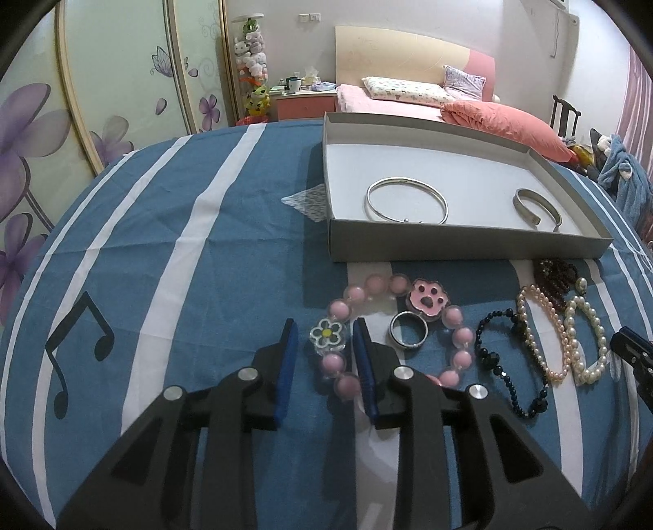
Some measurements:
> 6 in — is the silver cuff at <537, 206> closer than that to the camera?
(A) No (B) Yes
(A)
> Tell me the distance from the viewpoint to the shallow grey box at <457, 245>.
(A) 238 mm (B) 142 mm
(B)
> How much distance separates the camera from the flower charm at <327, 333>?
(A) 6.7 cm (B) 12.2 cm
(B)
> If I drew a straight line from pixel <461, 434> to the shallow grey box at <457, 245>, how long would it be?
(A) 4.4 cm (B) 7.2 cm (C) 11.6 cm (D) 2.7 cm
(C)
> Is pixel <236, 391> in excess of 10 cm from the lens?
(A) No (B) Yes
(A)
